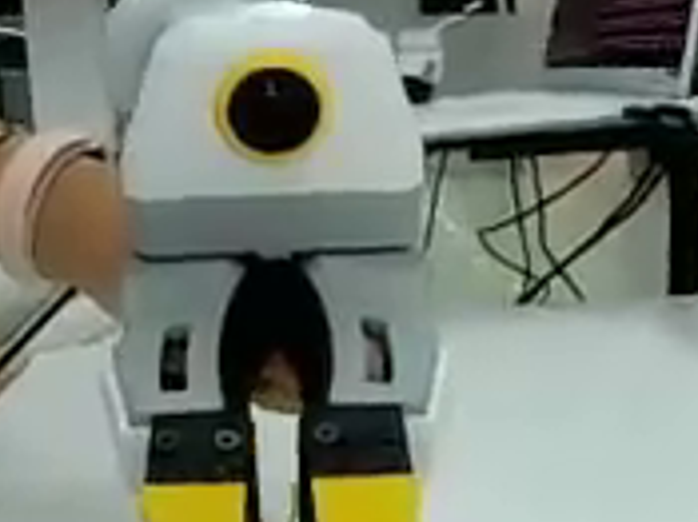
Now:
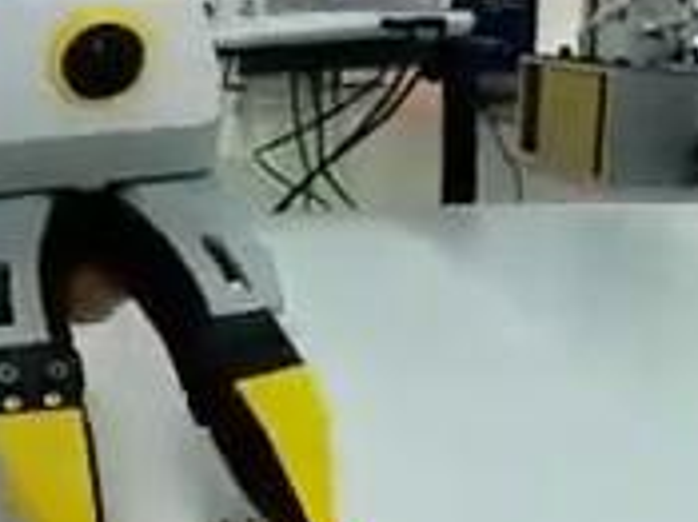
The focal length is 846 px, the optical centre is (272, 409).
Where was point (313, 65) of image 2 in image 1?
[545, 149]
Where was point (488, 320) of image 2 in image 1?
out of view
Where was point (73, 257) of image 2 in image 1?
moved
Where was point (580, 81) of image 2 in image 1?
out of view
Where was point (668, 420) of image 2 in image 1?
out of view
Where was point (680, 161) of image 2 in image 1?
out of view
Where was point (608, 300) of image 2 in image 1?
out of view
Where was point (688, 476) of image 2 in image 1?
out of view
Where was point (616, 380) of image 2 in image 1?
out of view
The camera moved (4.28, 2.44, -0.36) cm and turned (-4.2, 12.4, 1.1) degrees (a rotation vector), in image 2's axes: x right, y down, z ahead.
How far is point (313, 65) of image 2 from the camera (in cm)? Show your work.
Same point in image 1: (545, 149)
Lens distortion: too large to triangulate
Depth by eye ≈ 61.5 cm
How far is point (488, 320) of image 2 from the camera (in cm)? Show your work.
Same point in image 1: out of view, so can't triangulate
Depth by eye ≈ 41.2 cm
